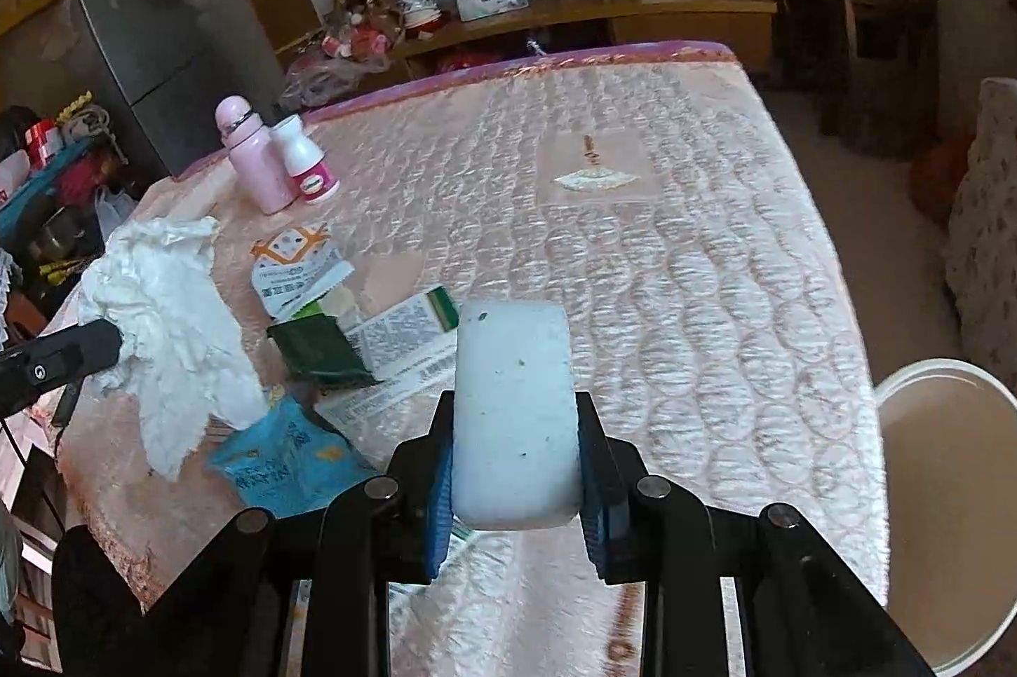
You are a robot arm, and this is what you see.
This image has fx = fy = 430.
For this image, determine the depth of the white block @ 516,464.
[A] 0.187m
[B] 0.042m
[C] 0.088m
C
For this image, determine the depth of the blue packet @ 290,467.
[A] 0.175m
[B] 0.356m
A
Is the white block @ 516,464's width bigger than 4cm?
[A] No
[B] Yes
A
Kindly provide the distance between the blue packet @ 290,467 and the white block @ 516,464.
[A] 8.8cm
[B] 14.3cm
B
